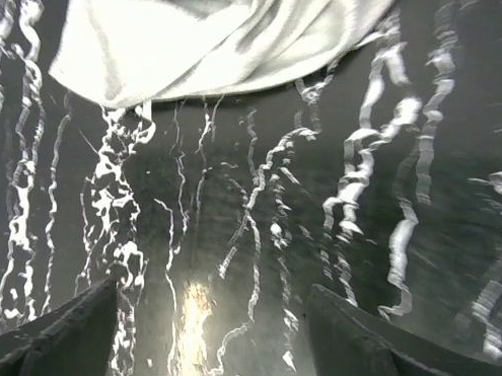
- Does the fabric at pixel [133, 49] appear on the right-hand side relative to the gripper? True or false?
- false
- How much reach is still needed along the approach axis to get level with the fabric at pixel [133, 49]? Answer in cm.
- about 27.0 centimeters
